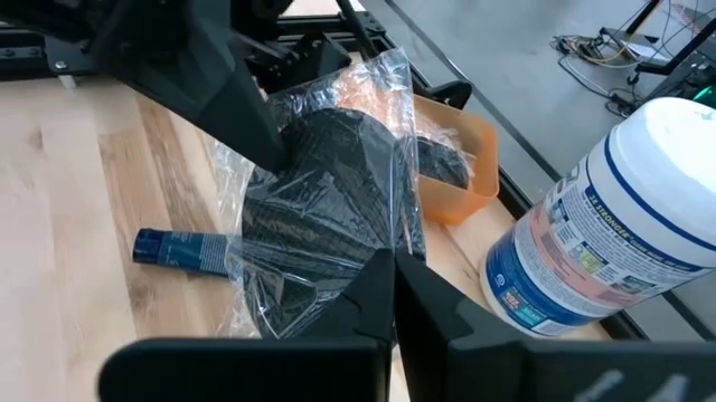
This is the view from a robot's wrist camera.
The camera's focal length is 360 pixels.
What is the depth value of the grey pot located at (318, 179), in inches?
5.6
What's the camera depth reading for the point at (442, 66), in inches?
95.4
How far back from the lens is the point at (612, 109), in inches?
102.5
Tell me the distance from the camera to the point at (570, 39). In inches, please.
122.0
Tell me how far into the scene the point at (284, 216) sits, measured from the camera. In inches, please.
5.7
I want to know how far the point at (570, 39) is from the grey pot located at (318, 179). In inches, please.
147.4
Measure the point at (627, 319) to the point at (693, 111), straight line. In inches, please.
9.1
